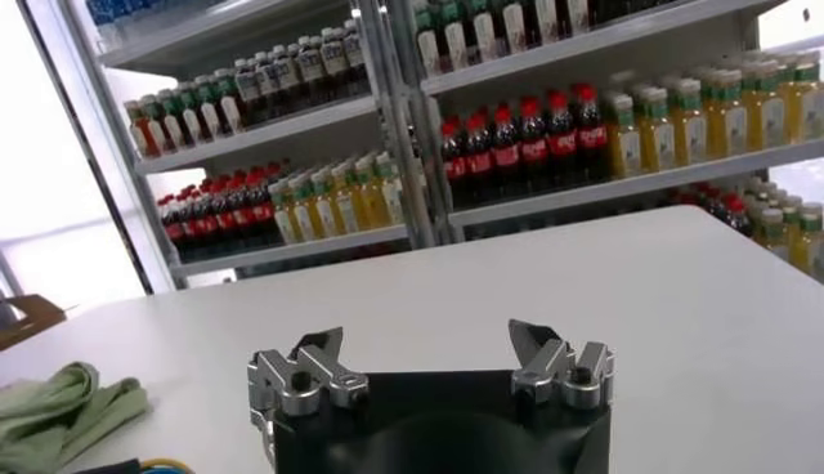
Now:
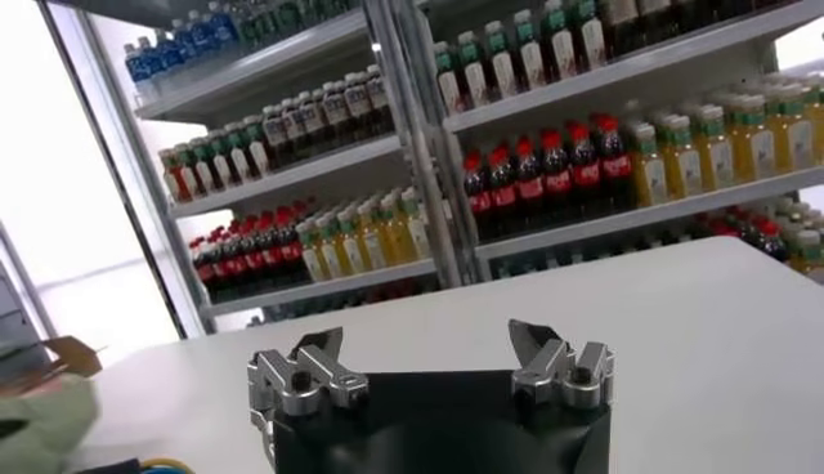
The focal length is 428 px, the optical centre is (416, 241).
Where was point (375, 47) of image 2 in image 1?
[353, 3]
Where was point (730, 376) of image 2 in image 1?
[672, 334]
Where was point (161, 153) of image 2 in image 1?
[127, 105]
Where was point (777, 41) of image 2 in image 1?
[760, 17]
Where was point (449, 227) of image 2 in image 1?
[424, 193]
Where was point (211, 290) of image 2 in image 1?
[181, 249]
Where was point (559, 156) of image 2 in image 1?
[536, 124]
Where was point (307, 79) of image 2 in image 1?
[282, 32]
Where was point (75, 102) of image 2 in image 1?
[34, 46]
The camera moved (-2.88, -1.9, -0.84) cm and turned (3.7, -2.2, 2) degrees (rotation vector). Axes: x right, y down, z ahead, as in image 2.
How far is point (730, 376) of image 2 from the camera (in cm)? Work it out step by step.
Same point in image 1: (672, 334)
Lens distortion: small
Corrected for the turn = (672, 334) rotated by (-3.7, 2.2, -2) degrees = (703, 356)
Shift in x = 703 − 730 = -27 px
Pixels from centre = 703 − 416 = 287 px
Depth = (focal length × move right − pixels from centre × move ahead) ÷ shift = (428 × (-2.88) − 287 × (-0.84)) ÷ (-27) = (-1232.64 − (-241.08)) ÷ (-27) = -991.56 ÷ (-27) = 36.7 cm
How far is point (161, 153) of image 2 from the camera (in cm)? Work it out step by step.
Same point in image 1: (127, 105)
Lens distortion: small
Corrected for the turn = (127, 105) rotated by (-3.7, 2.2, -2) degrees = (151, 147)
Shift in x = 151 − 161 = -10 px
Pixels from centre = 151 − 416 = -265 px
Depth = (focal length × move right − pixels from centre × move ahead) ÷ shift = (428 × (-2.88) − (-265) × (-0.84)) ÷ (-10) = (-1232.64 − 222.6) ÷ (-10) = -1455.24 ÷ (-10) = 145.5 cm
